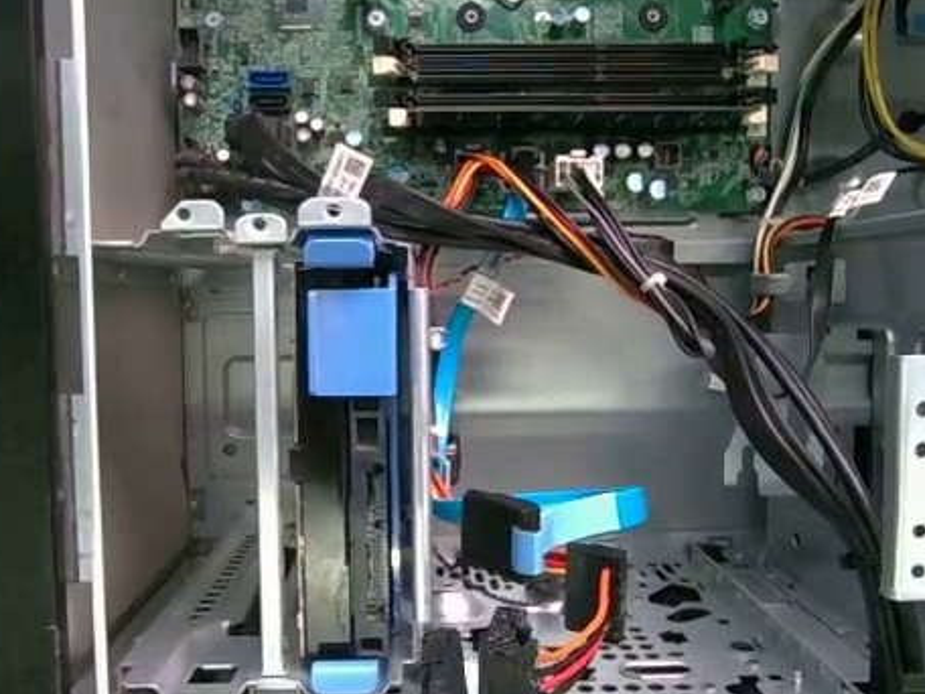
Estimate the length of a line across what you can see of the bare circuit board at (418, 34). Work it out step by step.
Physical size ≈ 24.0 cm
Edge pixels: (181, 34), (771, 34)
Size in the image = 771 - 181 = 590 px
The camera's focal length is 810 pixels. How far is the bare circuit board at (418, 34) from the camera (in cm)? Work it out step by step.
Distance from the camera = focal length × physical size / size in the image = 810 × 24.0 / 590 = 32.9 cm
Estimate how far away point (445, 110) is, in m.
0.31
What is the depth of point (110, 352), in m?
0.26
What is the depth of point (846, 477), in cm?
23.4
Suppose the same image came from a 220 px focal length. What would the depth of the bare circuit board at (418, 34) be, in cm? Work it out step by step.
Distance from the camera = focal length × physical size / size in the image = 220 × 24.0 / 590 = 8.9 cm
